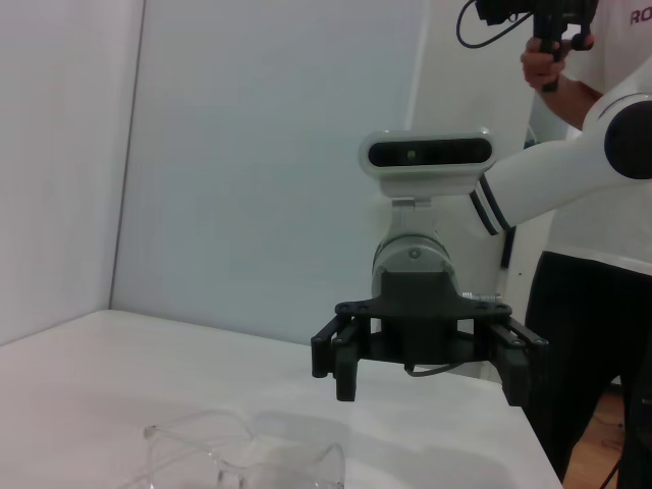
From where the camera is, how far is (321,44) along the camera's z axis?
0.837 meters

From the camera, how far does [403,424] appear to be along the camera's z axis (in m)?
0.649

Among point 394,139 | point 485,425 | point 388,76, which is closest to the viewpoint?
point 394,139

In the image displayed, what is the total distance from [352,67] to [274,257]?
0.930ft

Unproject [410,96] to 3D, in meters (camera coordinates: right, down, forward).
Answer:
(0.123, -0.204, 0.839)

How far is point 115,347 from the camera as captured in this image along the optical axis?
75.0 centimetres

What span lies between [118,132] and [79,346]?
0.304 m

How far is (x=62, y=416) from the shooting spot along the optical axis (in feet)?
1.790

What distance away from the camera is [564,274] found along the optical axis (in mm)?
1080

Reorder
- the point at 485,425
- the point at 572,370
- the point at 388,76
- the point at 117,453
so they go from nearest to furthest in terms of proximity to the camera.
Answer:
the point at 117,453
the point at 485,425
the point at 388,76
the point at 572,370

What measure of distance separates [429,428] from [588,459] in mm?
1603

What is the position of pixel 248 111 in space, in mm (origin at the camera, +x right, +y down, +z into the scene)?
(-99, -189, 865)

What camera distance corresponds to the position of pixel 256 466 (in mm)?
509

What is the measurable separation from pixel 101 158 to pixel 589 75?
76.6 centimetres

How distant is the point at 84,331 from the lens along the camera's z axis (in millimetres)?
795

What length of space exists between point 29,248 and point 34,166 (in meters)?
0.093

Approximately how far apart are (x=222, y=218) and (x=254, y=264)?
0.080 meters

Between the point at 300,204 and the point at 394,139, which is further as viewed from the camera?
the point at 300,204

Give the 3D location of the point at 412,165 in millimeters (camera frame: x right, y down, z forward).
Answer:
(64, -56, 427)

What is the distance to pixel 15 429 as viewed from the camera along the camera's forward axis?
508mm

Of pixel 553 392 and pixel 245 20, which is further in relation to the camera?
pixel 553 392

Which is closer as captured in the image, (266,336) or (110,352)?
(110,352)

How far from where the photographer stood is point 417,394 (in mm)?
752
